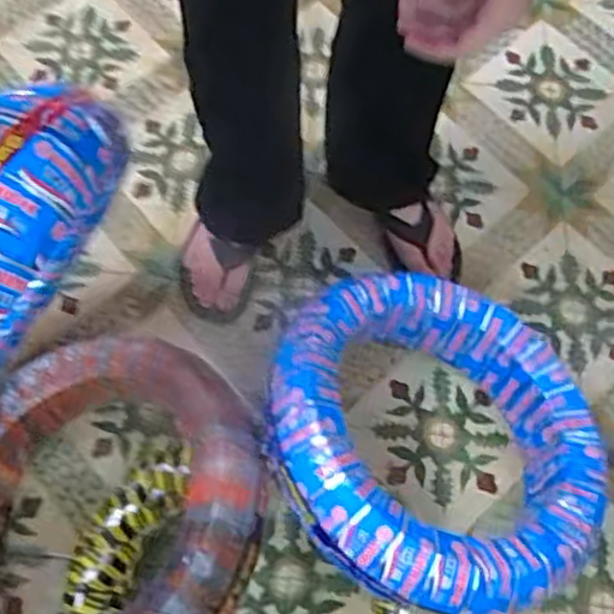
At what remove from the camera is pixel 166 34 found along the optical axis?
1.304 metres

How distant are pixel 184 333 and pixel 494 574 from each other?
506 millimetres

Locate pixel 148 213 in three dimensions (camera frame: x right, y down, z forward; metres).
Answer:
(-0.245, -0.145, 1.202)

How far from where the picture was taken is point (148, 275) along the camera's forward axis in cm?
116.5

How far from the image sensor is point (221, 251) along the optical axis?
111.2cm

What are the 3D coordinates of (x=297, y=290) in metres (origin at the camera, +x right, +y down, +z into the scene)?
(-0.016, -0.026, 1.176)

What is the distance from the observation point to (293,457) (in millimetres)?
859

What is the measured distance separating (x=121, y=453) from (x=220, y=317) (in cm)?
22.7

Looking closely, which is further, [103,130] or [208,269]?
[208,269]

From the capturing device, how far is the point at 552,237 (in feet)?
4.059

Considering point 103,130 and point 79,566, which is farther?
point 79,566

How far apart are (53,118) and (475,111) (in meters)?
0.823

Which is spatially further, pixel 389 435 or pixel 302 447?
pixel 389 435

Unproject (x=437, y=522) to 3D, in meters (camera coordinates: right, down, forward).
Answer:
(0.168, 0.278, 1.070)

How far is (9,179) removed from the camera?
2.039 feet

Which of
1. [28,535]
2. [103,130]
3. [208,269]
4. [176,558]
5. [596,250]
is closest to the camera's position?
[103,130]

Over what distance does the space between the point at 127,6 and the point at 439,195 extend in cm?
61.5

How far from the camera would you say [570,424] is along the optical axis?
1013mm

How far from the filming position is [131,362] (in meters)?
0.948

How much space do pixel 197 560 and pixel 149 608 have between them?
61 millimetres

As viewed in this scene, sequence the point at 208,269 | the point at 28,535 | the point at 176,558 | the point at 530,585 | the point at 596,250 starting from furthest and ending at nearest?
the point at 596,250
the point at 208,269
the point at 28,535
the point at 530,585
the point at 176,558

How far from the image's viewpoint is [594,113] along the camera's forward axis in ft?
4.350

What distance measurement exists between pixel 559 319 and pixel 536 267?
3.26 inches
